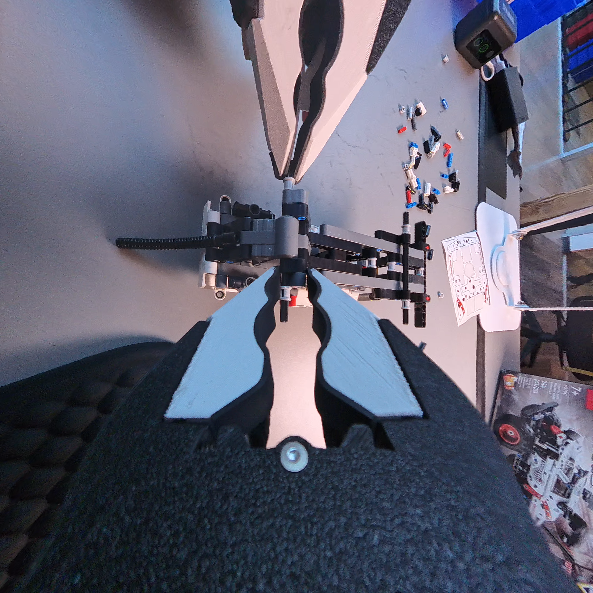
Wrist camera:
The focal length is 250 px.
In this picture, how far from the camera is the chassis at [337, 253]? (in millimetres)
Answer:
178
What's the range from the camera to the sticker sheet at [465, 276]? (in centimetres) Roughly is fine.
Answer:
40
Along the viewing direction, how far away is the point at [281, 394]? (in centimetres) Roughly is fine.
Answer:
23
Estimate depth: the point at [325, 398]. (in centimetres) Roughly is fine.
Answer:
7
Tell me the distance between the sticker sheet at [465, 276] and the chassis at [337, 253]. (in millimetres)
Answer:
325
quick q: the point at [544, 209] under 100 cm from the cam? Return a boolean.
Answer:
false
